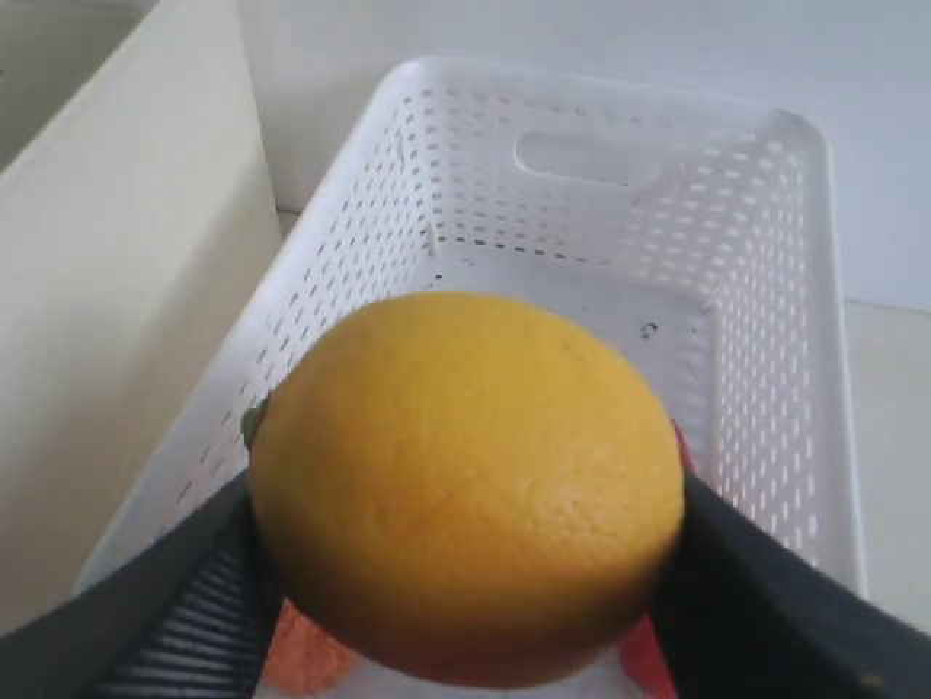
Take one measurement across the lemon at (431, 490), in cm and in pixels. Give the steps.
Physical size ≈ 5.8 cm
Opposite edges: (250, 490), (682, 490)
Apparent size = 682 - 250 = 432 px
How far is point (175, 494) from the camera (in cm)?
15.9
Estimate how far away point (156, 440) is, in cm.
21.6
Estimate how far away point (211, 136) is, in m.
0.21
